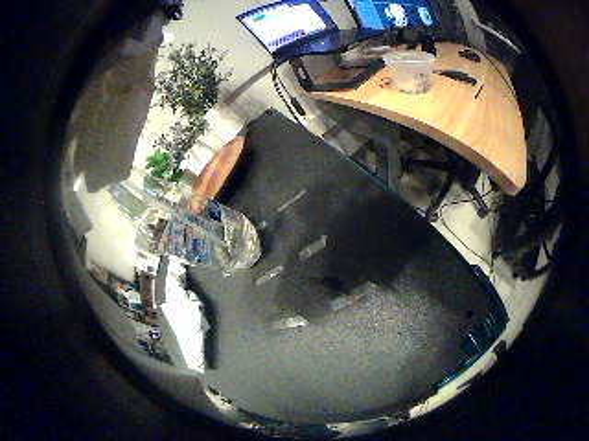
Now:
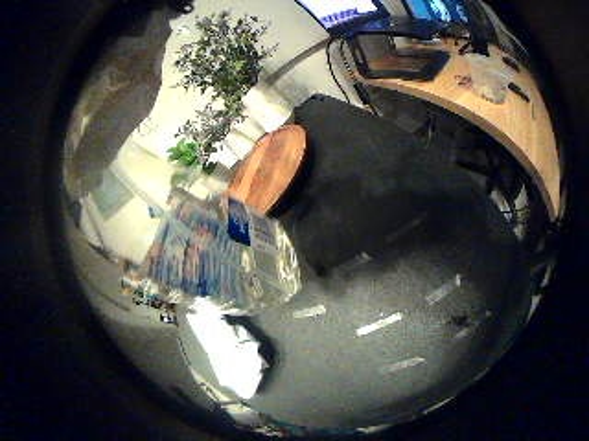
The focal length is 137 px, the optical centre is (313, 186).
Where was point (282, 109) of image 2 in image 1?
[236, 124]
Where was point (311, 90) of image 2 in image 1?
[268, 105]
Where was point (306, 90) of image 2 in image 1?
[263, 105]
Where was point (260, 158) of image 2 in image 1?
[214, 166]
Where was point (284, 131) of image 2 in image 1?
[234, 141]
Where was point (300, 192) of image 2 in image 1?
[239, 186]
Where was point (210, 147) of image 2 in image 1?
[180, 156]
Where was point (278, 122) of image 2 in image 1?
[232, 134]
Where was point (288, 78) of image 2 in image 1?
[246, 95]
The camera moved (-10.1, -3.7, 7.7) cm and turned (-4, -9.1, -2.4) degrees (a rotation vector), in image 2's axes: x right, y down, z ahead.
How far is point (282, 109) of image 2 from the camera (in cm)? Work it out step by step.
Match in image 1: (236, 124)
Lens distortion: too large to triangulate
Estimated depth ≈ 33.3 cm
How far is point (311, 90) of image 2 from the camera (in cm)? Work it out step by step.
Match in image 1: (268, 105)
Lens distortion: too large to triangulate
Estimated depth ≈ 49.7 cm
